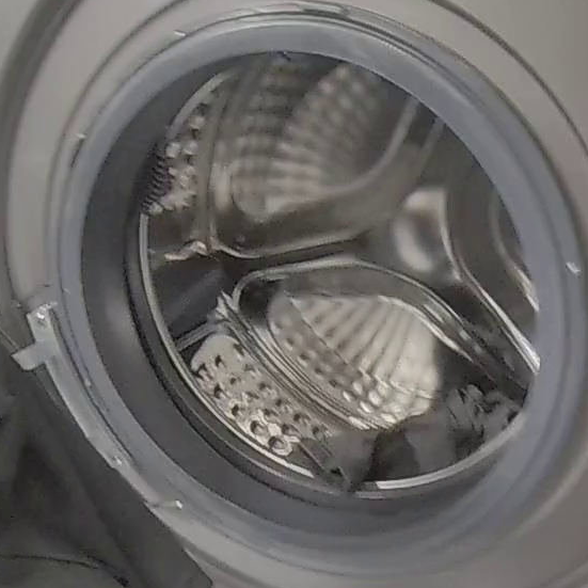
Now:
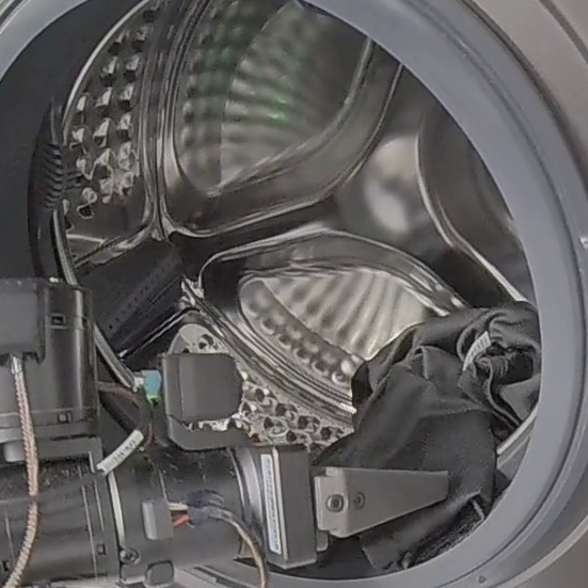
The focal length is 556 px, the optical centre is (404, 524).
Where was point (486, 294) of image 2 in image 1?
[488, 323]
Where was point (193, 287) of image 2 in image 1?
[229, 301]
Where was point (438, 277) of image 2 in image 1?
[449, 308]
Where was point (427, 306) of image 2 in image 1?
[435, 335]
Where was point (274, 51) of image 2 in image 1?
[321, 110]
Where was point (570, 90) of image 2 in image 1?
[569, 167]
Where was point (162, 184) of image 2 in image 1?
[214, 207]
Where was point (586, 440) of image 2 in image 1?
[565, 416]
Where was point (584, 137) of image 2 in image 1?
[576, 199]
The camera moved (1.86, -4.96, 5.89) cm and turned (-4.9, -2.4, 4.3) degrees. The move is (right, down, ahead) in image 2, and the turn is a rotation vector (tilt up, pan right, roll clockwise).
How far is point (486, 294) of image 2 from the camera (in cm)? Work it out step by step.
Match in image 1: (488, 323)
Lens distortion: too large to triangulate
Depth by eye ≈ 44.7 cm
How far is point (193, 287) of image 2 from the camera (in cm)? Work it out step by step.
Match in image 1: (229, 301)
Lens distortion: too large to triangulate
Depth by eye ≈ 53.7 cm
